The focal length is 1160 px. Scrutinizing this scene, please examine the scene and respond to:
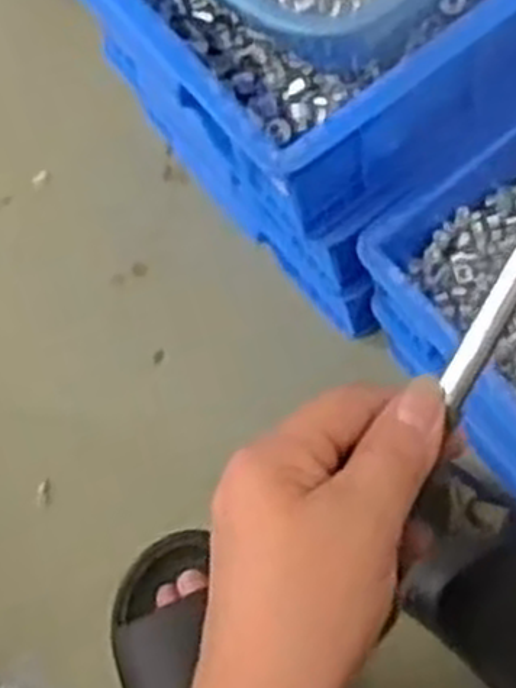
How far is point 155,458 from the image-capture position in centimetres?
94.3

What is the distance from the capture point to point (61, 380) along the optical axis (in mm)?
962

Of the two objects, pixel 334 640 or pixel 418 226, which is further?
pixel 418 226

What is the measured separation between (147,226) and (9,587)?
30.7cm

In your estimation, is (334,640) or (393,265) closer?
(334,640)

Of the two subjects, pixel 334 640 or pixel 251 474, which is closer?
pixel 334 640

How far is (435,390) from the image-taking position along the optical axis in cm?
38.0

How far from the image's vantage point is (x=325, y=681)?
0.328 metres

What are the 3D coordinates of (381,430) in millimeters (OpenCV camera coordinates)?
(40, 28, 373)

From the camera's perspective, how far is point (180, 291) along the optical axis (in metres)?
0.966

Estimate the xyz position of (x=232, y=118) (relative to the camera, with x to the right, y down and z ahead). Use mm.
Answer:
(-13, -126, 652)

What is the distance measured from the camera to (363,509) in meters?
0.346

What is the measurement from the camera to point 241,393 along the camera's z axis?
0.949 m

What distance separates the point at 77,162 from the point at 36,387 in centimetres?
20.2

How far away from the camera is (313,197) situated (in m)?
0.710

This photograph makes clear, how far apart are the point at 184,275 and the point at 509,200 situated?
30.0cm

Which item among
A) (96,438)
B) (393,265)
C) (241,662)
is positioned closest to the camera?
(241,662)

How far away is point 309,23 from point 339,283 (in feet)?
0.646

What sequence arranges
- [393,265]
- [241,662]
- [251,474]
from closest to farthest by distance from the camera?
[241,662] → [251,474] → [393,265]

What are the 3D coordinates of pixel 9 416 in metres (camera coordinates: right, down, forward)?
(-0.195, 0.057, 0.955)

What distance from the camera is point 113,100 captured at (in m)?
1.028

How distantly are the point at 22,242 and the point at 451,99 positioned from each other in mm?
421

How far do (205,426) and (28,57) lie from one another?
0.378 m
